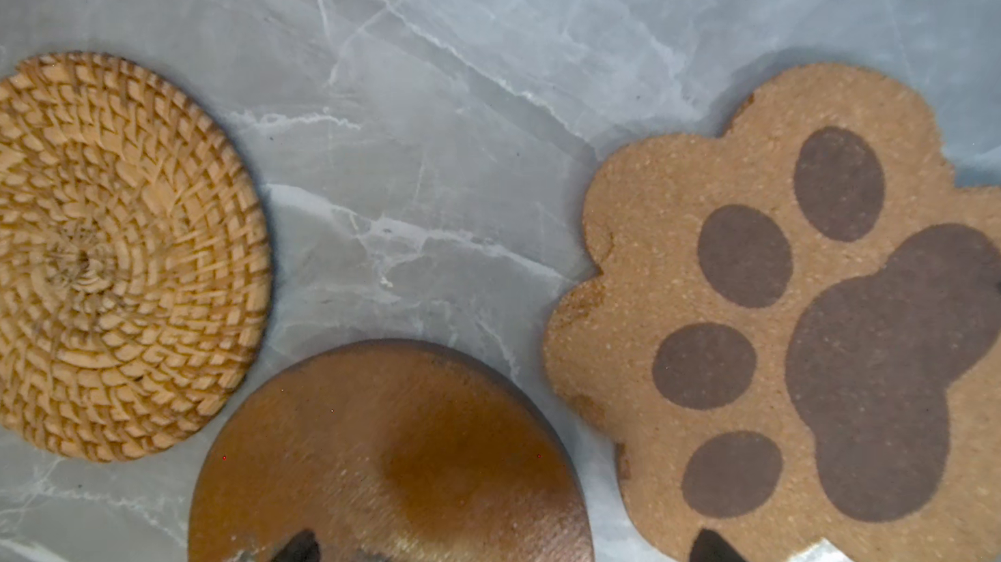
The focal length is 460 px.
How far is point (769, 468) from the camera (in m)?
0.113
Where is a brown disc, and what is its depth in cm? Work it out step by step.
Position in the image: (391, 463)
Opposite edges: (188, 526), (590, 526)
Apparent span = 590 - 188 = 402 px
True span ≈ 10.8 cm
Depth = focal length · true span / apparent span = 460 · 10.8 / 402 = 12.4 cm
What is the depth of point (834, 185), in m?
0.107
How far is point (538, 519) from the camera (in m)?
0.115
